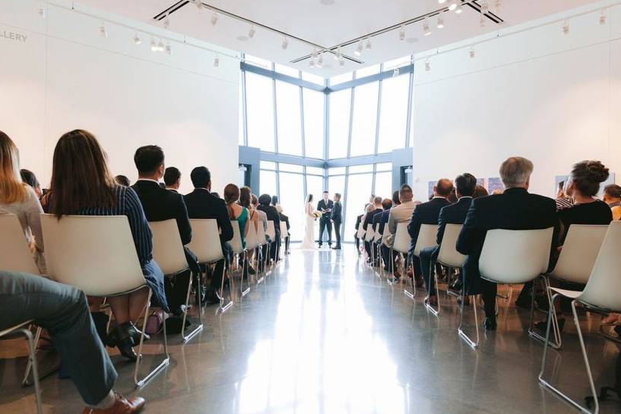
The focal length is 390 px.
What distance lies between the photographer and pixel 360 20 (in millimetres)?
6691

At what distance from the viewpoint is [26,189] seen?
2.16 metres

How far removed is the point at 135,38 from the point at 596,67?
30.7 ft

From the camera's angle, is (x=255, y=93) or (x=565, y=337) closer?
(x=565, y=337)

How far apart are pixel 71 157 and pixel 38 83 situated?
741 cm

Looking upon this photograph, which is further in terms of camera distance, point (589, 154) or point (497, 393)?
point (589, 154)

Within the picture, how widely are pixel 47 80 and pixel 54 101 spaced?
405 mm

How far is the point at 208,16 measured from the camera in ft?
22.0

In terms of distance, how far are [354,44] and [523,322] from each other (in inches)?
243

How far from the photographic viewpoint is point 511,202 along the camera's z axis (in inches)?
108

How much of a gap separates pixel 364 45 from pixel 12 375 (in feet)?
24.3

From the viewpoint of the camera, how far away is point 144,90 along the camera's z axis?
919cm

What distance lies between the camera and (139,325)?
2930 mm

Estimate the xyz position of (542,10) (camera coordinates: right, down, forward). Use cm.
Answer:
(370, -313, 615)

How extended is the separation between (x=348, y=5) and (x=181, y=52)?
209 inches

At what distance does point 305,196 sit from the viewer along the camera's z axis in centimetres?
1371

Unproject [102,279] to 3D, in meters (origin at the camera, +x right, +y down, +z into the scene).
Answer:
(-1.04, 0.37, 1.95)

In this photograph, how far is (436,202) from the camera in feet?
13.8

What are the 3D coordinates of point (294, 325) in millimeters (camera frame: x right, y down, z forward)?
(-129, 980, 3177)

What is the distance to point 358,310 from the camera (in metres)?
3.69

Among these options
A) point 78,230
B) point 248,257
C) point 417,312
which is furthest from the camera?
point 248,257

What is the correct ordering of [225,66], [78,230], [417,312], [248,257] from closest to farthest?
[78,230] < [417,312] < [248,257] < [225,66]
